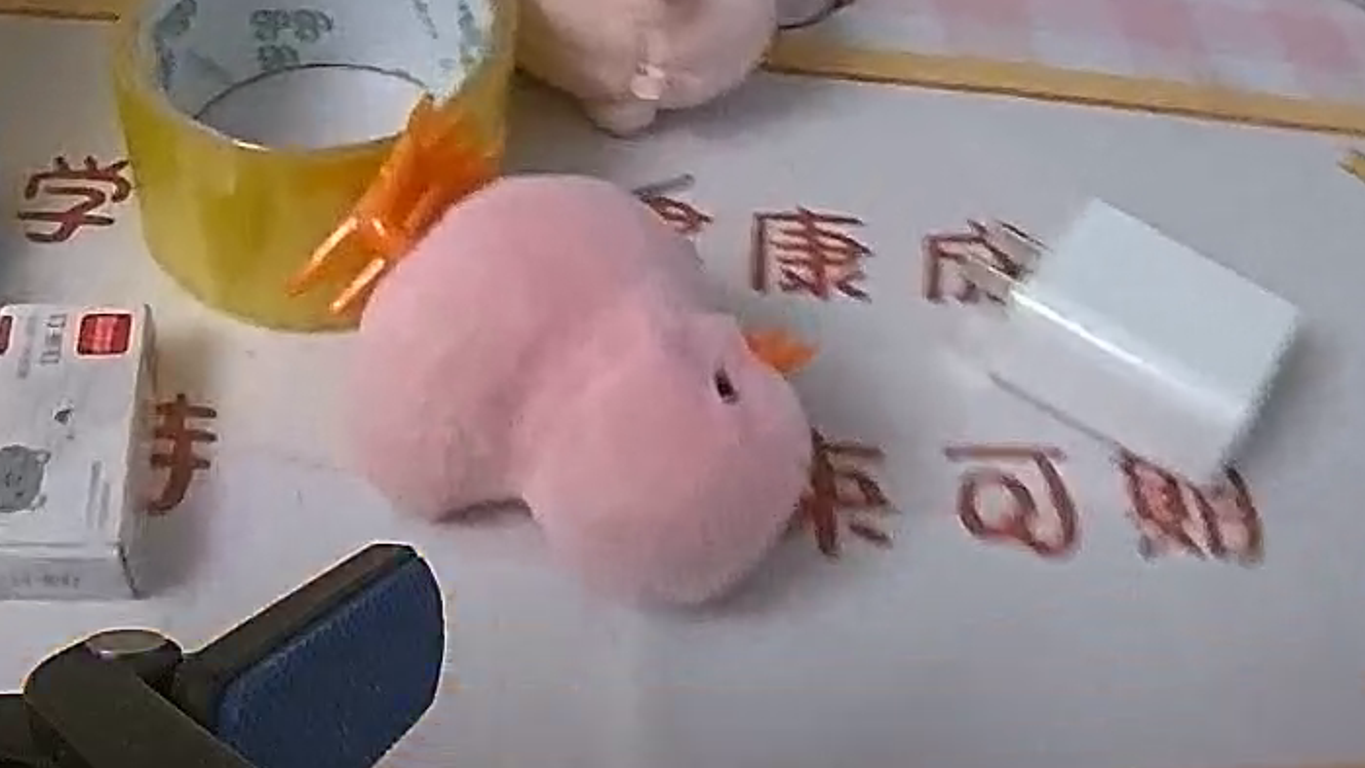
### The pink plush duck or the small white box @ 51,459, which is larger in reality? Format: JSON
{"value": "pink plush duck"}

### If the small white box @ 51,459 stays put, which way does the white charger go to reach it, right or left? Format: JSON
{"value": "left"}

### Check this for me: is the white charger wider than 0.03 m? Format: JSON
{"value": true}

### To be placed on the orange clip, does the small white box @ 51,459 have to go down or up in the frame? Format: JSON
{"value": "up"}

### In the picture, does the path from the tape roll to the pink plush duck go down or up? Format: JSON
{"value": "down"}

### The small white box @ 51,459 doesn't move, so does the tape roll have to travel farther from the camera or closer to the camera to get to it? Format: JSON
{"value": "closer"}

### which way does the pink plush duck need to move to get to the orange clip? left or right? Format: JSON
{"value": "left"}

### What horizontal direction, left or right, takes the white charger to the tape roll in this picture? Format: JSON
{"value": "left"}

